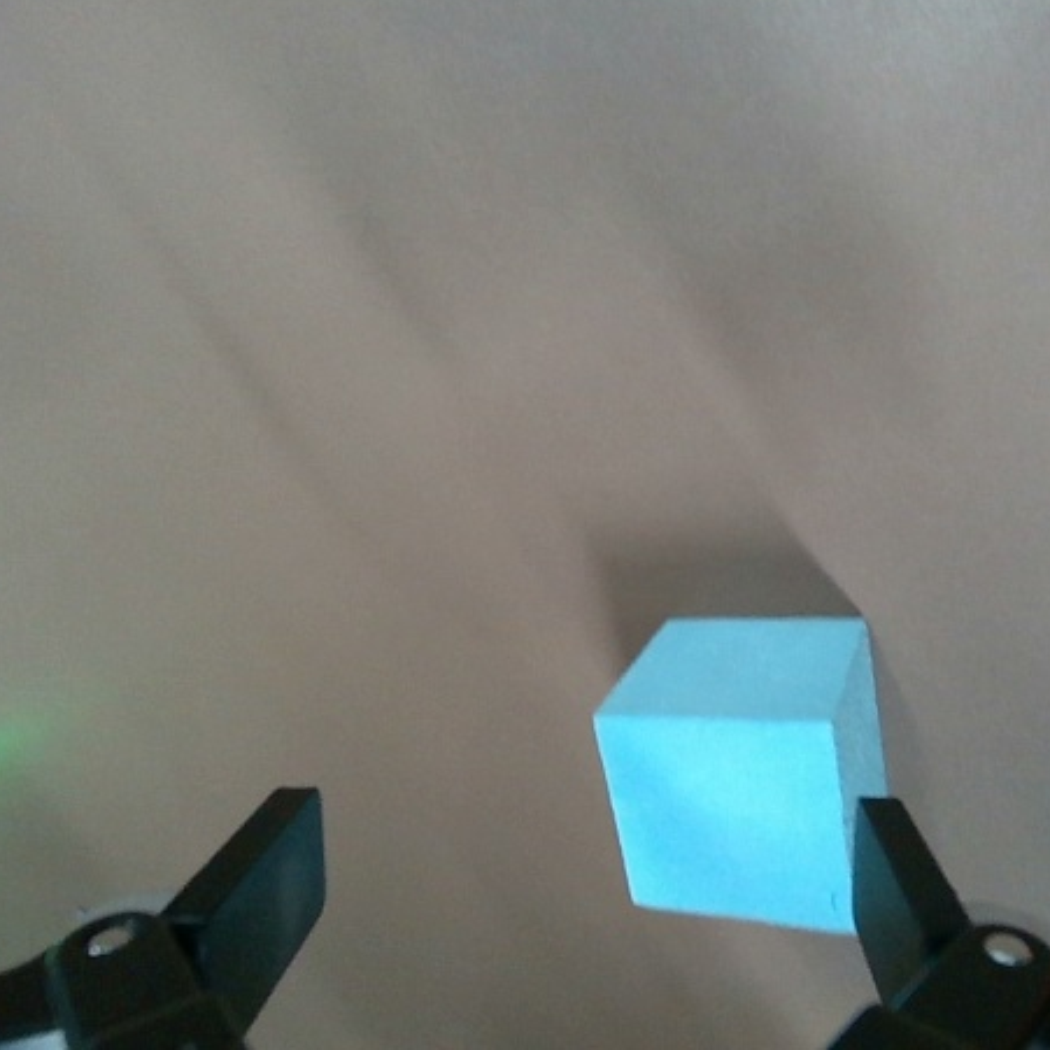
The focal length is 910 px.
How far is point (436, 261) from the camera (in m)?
0.27
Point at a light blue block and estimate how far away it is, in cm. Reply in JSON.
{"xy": [741, 748], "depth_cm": 21.6}
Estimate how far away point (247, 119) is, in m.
0.28
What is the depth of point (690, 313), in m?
0.25
